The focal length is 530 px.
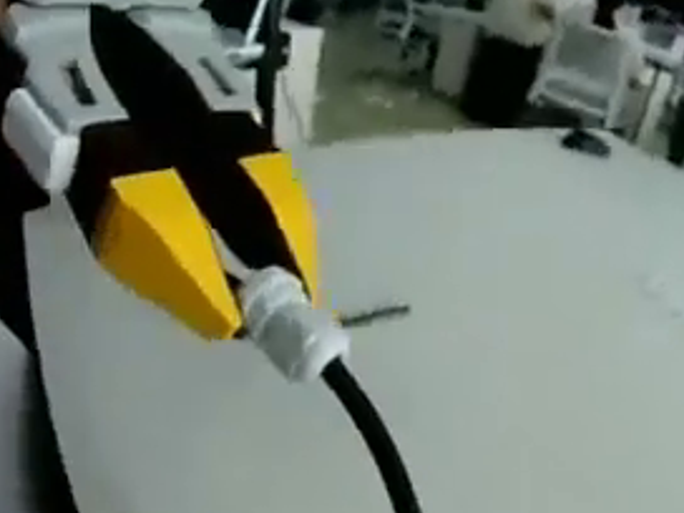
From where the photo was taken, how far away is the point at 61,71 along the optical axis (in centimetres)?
13.0

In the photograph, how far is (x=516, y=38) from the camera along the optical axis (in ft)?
11.086

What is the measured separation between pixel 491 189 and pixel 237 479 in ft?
1.748

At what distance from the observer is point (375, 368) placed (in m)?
0.381

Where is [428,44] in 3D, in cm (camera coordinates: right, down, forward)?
(67.8, -190.1, 440.4)

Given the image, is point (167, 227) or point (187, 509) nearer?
point (167, 227)

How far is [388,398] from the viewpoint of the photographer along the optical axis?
356 millimetres

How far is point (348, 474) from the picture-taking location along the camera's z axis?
298 millimetres

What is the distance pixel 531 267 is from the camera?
1.733 feet

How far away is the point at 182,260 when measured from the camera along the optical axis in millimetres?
122

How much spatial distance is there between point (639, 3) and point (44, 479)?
4.546 m

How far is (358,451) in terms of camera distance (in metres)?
0.314

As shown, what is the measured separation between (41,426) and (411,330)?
296mm

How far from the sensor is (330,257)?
19.91 inches

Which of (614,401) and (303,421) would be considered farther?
(614,401)

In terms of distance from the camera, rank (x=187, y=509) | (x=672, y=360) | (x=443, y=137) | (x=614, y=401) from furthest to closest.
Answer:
(x=443, y=137)
(x=672, y=360)
(x=614, y=401)
(x=187, y=509)

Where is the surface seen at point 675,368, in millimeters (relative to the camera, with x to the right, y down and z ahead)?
(303, 92, 410)

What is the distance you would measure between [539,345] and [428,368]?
0.107m

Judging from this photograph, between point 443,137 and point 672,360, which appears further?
point 443,137

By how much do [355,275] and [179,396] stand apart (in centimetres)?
20.2

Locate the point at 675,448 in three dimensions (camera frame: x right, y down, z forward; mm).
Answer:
(251, 138, 326)

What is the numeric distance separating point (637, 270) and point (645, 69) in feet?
11.491

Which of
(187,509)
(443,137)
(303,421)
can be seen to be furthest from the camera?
(443,137)
